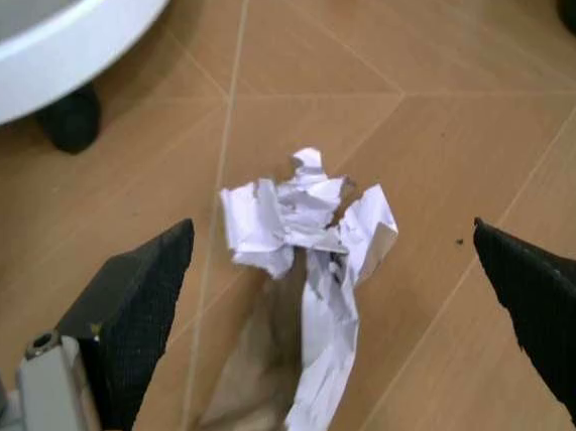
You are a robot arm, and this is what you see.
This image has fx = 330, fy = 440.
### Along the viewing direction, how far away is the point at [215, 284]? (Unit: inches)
13.0

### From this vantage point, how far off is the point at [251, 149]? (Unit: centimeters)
39.5

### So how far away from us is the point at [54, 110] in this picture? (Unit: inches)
14.8

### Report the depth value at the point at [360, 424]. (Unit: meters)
0.271

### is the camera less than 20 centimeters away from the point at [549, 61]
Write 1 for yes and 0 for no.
0

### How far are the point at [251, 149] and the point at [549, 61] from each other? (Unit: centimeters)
39.4

